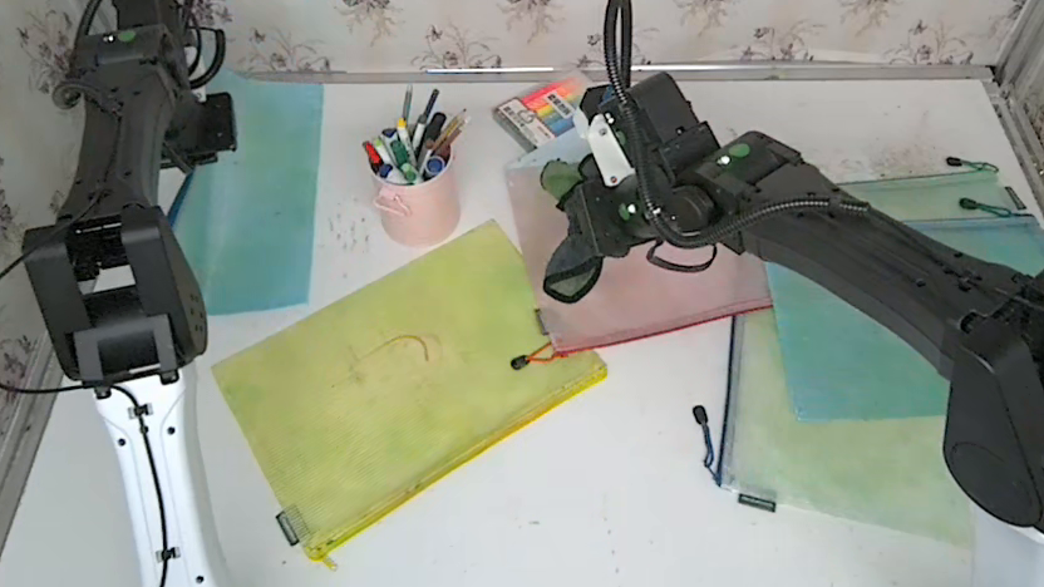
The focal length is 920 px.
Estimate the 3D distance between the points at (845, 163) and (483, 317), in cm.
49.1
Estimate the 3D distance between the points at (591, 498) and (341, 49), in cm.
67.5
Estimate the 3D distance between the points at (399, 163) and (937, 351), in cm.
60.8
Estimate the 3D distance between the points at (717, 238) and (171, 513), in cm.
43.8
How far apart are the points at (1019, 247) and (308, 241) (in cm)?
82.9
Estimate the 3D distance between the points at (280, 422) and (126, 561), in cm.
27.7
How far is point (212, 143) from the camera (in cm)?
95.4
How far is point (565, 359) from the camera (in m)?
0.969
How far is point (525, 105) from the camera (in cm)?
118.5
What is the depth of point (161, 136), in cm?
76.7
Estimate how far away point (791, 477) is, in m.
0.890
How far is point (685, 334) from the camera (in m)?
0.978
